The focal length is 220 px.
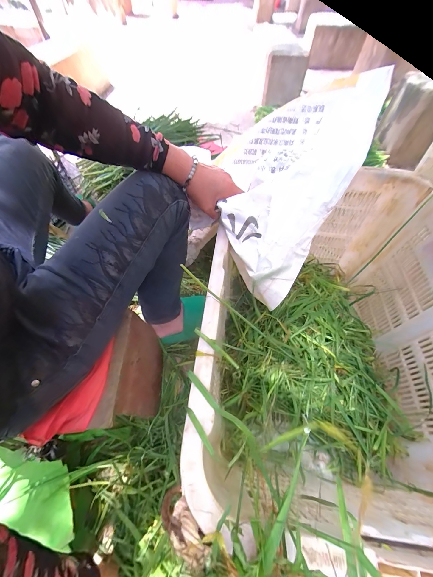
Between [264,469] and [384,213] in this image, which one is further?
[384,213]

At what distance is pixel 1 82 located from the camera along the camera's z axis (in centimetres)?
21.5

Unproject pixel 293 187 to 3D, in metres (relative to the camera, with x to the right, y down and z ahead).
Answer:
(0.124, -0.162, 0.358)

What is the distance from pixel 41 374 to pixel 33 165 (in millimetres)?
468

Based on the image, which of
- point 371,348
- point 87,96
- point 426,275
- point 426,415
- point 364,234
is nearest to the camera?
point 87,96

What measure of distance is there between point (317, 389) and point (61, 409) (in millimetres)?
520

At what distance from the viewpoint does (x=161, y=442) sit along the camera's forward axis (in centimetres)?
50.9

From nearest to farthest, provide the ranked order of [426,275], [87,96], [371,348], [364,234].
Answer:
[87,96] → [426,275] → [371,348] → [364,234]

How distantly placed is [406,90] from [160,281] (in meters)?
1.690

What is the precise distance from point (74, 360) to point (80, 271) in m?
0.121

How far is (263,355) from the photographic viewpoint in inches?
19.79

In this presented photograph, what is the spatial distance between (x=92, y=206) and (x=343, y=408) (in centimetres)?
105.9

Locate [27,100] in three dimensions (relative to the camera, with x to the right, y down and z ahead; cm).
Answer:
(-20.2, -20.1, 23.9)

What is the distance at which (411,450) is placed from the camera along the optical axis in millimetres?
454

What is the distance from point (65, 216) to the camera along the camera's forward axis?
74.5 cm

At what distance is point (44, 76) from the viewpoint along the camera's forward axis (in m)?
0.243

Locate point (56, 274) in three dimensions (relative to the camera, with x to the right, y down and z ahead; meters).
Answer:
(-0.215, -0.019, 0.300)

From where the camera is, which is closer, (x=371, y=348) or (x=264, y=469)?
(x=264, y=469)

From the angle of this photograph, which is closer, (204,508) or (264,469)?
(204,508)

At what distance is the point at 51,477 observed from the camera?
44.4 cm

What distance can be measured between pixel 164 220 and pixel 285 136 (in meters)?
0.299

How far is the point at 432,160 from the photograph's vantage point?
101.9 cm

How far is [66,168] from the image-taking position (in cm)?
81.7
